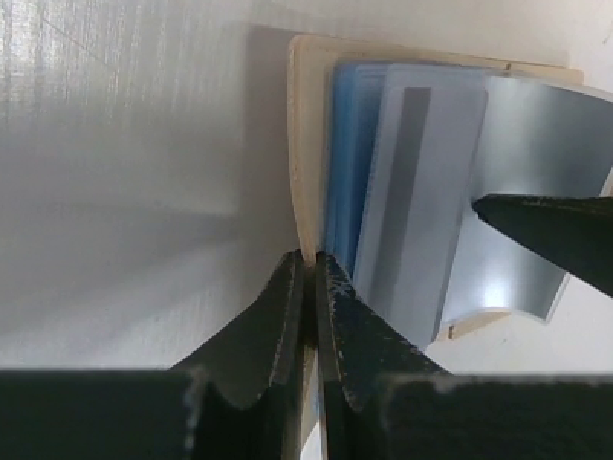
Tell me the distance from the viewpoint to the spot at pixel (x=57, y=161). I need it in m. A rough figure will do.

0.12

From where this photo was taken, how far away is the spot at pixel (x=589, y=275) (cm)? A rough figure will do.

19

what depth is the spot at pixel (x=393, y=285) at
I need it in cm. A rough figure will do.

17

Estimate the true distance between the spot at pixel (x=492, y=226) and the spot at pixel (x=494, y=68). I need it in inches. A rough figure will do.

2

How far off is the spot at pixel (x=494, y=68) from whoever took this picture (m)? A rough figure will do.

0.20

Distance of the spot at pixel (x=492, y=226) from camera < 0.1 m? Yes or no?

No.

